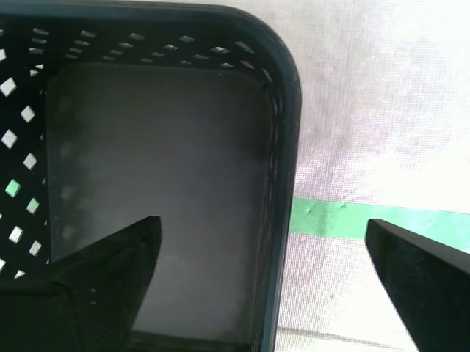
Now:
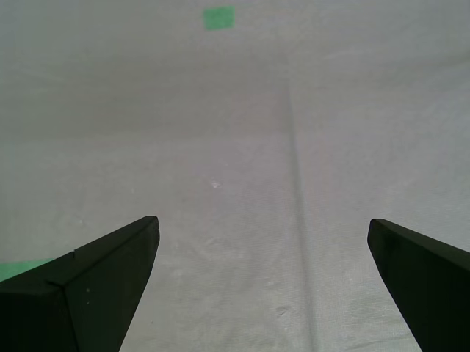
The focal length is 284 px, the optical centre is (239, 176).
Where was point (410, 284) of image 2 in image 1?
on the gripper
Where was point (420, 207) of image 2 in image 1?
out of view
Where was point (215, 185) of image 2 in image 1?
out of view
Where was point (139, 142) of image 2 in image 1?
out of view
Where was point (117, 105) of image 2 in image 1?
out of view
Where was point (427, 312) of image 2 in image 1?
on the gripper
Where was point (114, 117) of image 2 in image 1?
out of view
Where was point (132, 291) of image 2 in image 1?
on the gripper
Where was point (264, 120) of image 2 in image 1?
out of view
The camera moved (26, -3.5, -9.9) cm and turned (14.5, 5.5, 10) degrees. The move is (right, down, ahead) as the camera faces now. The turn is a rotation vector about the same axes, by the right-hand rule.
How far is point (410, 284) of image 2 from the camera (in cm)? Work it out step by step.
Same point in image 1: it moves with the camera, so can't triangulate
Depth by eye ~ 8.4 cm
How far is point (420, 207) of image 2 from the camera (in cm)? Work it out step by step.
Same point in image 1: out of view, so can't triangulate
Depth by eye ~ 24.9 cm
